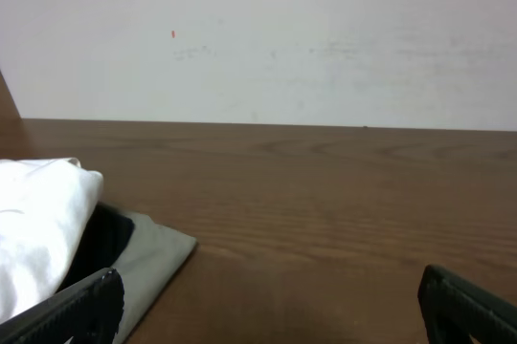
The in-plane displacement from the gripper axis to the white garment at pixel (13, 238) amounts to 17 cm to the left and 6 cm down.
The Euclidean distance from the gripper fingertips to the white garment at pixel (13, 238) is 20 cm.
